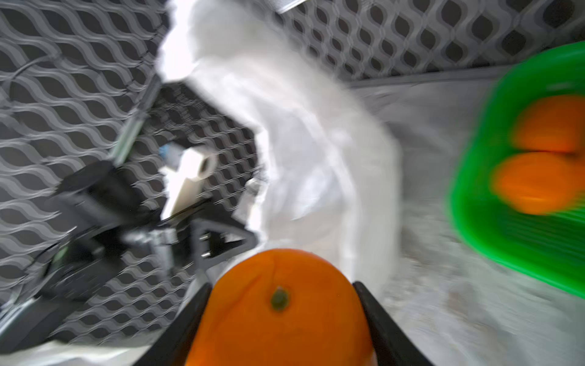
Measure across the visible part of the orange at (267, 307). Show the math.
Physical size ≈ 5.7 cm
Opposite edges: (206, 307), (361, 307)
Apparent size = 361 − 206 = 155 px
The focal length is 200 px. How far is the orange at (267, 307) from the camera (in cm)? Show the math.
Distance from the camera = focal length × physical size / apparent size = 200 × 5.7 / 155 = 7.4 cm
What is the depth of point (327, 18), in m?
0.49
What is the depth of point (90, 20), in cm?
47.3
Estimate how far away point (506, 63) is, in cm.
38.7
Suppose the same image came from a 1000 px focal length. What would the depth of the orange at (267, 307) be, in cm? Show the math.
Distance from the camera = focal length × physical size / apparent size = 1000 × 5.7 / 155 = 36.8 cm
